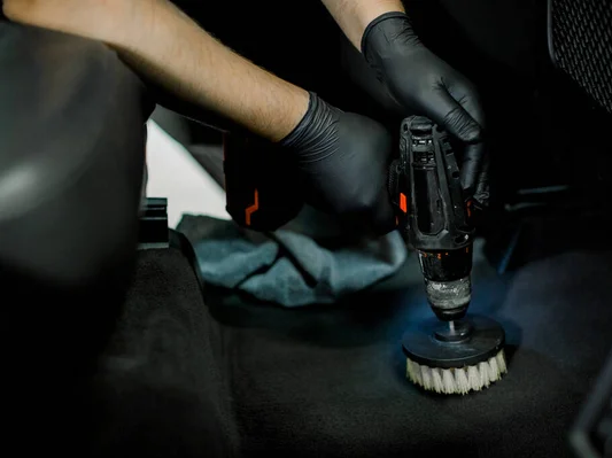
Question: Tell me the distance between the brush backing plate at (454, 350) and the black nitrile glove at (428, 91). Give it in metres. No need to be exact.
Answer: 0.26 m.

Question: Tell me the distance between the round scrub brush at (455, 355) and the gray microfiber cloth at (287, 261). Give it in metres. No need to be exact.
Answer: 0.34 m.

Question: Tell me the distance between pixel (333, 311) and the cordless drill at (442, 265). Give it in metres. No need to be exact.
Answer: 0.30 m.

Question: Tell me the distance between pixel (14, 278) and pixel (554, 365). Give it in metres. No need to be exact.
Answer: 0.59 m.

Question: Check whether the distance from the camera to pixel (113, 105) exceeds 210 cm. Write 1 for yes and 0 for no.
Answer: 0

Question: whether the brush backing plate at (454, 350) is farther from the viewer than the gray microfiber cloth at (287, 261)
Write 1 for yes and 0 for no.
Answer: 0

